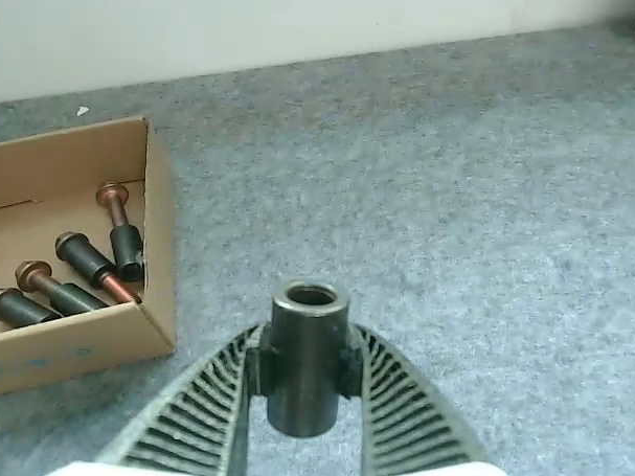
Query: Who is nearer to the camera, the black sleeve @ 305,353 or the surface at 182,230?
Result: black sleeve @ 305,353
Query: How much extra distance from the camera does the pale wall @ 249,27 have compared with the surface at 448,176, in centimeters?
Result: 7.7
Query: depth from camera for the surface at 625,64
I need it in centimeters.
Result: 38.2
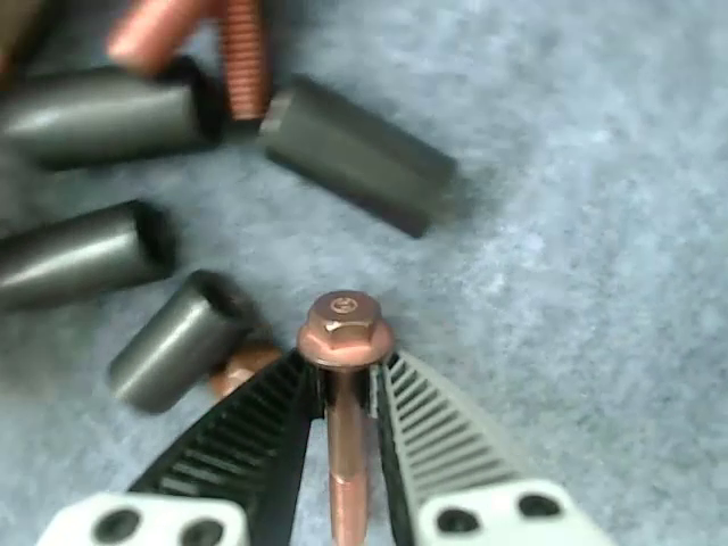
Query: How much extra distance from the camera does the surface at 48,477 have compared with the surface at 564,92, in centimeters?
Result: 4.7
Query: depth from camera for the copper bolt @ 345,332
I need it in centimeters.
Result: 10.5
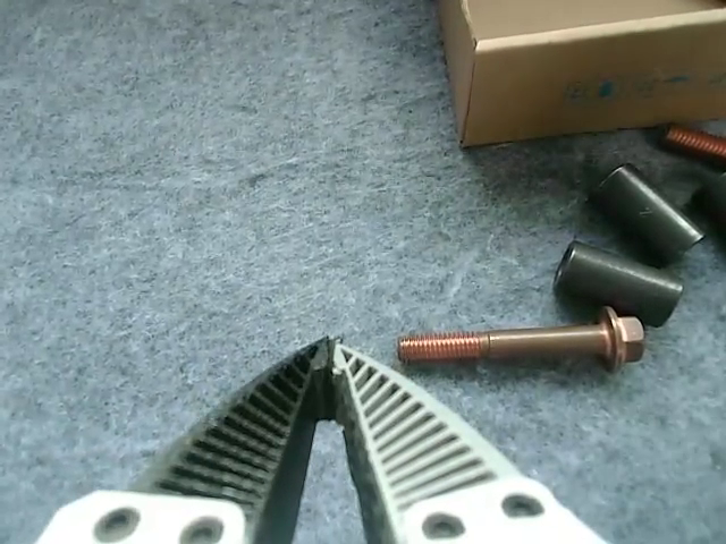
Query: How much extra distance from the camera does the copper bolt @ 522,341 have compared with the surface at 236,520, in centimeters?
Result: 9.1
Query: depth from camera for the surface at 195,443
I need it in centimeters.
Result: 9.1
